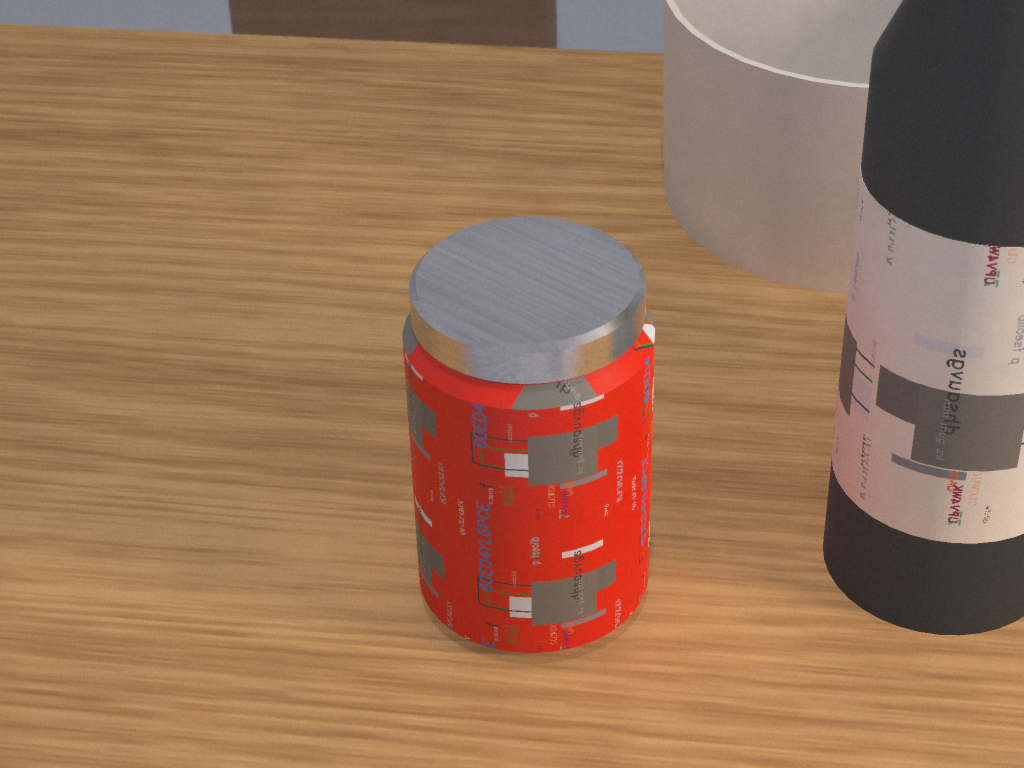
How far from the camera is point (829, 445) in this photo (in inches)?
27.83

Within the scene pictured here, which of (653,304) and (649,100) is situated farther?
(649,100)

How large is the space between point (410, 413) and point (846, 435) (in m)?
0.14

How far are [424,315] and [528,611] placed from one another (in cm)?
10.5

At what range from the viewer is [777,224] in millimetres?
773

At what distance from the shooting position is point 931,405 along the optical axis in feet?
1.89

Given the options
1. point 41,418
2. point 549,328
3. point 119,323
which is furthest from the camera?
point 119,323

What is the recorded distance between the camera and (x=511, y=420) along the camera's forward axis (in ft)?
1.84

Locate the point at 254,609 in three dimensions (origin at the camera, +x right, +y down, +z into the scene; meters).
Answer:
(-0.085, 0.075, 0.646)

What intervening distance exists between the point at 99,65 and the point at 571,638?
463 millimetres

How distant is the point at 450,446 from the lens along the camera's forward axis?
22.75 inches

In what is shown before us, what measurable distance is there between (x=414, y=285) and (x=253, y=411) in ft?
0.57

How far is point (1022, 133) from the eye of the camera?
516mm

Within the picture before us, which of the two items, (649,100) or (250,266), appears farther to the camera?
(649,100)

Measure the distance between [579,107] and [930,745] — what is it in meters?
0.41

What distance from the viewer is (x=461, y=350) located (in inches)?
21.92

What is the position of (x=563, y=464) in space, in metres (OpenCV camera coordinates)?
(0.015, 0.024, 0.573)

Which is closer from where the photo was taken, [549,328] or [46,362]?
[549,328]

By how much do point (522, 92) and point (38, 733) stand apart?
0.43 m

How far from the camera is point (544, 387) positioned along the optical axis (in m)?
0.56

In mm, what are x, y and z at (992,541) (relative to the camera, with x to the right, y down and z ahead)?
(149, 49, 605)

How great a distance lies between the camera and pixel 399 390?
29.08 inches

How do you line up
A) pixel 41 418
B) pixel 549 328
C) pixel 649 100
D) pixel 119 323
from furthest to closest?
pixel 649 100 → pixel 119 323 → pixel 41 418 → pixel 549 328
